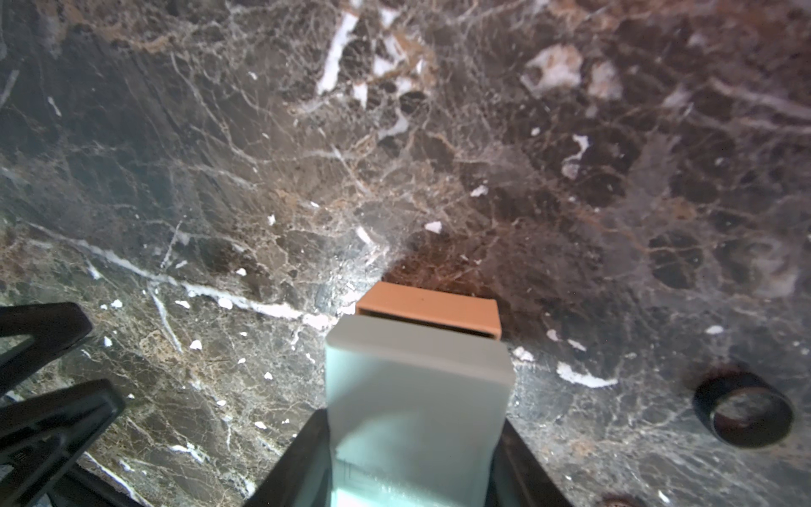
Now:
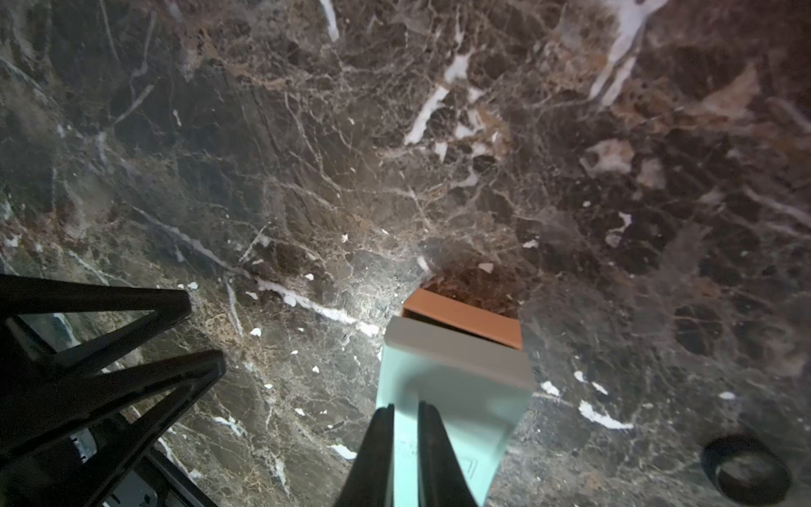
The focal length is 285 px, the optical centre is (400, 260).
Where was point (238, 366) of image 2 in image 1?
[185, 386]
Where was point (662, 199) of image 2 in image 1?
[620, 111]
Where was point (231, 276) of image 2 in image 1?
[155, 285]
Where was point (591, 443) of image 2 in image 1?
[575, 407]
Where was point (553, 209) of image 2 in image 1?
[499, 144]
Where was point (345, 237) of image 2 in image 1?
[271, 219]
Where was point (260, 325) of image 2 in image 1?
[199, 336]
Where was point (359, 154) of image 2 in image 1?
[269, 115]
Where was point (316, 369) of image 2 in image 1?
[268, 375]
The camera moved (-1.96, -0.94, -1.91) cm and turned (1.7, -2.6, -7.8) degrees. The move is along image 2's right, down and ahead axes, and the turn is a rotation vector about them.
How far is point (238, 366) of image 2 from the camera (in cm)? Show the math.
Same point in image 1: (185, 386)
Lens distortion: small, but non-square pixels can throw off triangulation
Depth ~ 19.1 cm
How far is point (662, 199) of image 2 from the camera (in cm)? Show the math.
Same point in image 1: (620, 111)
Lens distortion: small, but non-square pixels can throw off triangulation
Depth ~ 10.4 cm
